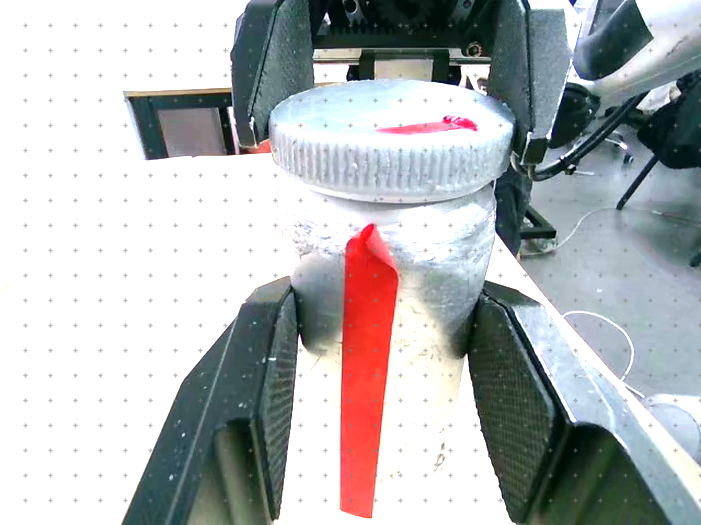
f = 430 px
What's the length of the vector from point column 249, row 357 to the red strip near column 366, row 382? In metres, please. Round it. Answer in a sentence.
The Euclidean distance from point column 249, row 357 to the red strip near column 366, row 382 measures 0.03 meters.
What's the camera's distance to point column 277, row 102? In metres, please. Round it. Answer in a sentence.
The camera is separated from point column 277, row 102 by 0.09 meters.
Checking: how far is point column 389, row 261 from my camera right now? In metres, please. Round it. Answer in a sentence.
In this image, the depth of point column 389, row 261 is roughly 0.07 meters.
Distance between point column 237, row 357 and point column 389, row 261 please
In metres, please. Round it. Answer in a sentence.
In the real scene, point column 237, row 357 and point column 389, row 261 are separated by 0.03 meters, point to point.
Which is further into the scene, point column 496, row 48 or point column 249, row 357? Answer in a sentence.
Between point column 249, row 357 and point column 496, row 48, the one that lies farther from the camera is point column 496, row 48.
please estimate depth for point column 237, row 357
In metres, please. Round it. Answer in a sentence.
The camera's distance to point column 237, row 357 comes out to 0.07 meters.
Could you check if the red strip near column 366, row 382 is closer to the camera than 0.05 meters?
Nope
